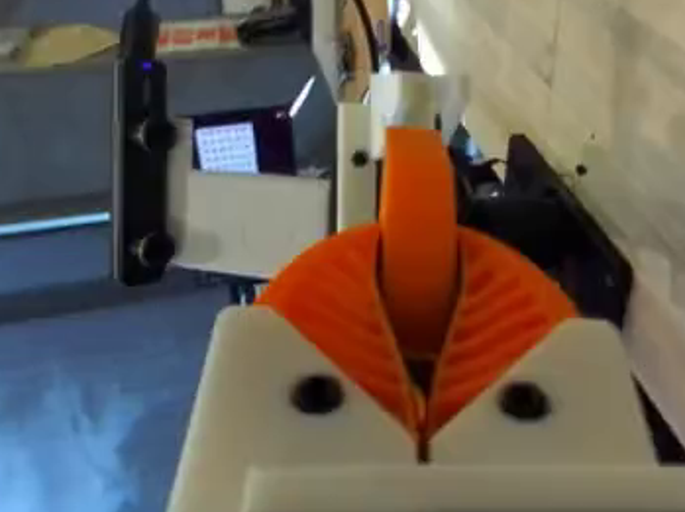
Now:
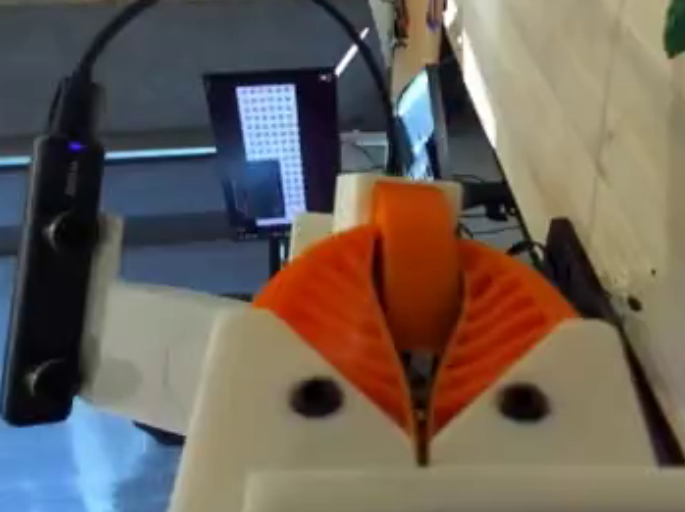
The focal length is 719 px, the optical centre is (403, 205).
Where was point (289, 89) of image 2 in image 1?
[246, 128]
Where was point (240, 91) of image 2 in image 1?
[199, 133]
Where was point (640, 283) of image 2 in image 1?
[585, 151]
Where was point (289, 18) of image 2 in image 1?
[236, 73]
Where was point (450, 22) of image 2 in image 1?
[404, 20]
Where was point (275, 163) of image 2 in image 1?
hidden
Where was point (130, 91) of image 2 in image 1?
[82, 154]
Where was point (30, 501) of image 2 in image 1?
out of view
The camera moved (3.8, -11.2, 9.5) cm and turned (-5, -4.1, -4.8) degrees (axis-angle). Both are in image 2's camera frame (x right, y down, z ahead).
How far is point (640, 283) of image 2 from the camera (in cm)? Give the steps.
In image 1: (585, 151)
Lens distortion: small
Without the rotation = (585, 151) rotated by (5, 4.1, 4.8) degrees = (650, 104)
Parallax in y = 104 - 283 = -179 px
Pixels from centre = 104 - 205 = -101 px
Depth = (focal length * move down - pixels from centre * move ahead) / parallax = (719 * (-11.2) - (-101) * 9.5) / (-179) = (-8052.8 - (-959.5)) / (-179) = -7093.3 / (-179) = 39.6 cm
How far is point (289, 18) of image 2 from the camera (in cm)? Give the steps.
In image 1: (236, 73)
Lens distortion: small
Without the rotation = (236, 73) rotated by (5, 4.1, 4.8) degrees = (301, -2)
Parallax in y = -2 - 18 = -20 px
Pixels from centre = -2 - 205 = -207 px
Depth = (focal length * move down - pixels from centre * move ahead) / parallax = (719 * (-11.2) - (-207) * 9.5) / (-20) = (-8052.8 - (-1966.5)) / (-20) = -6086.3 / (-20) = 304.3 cm
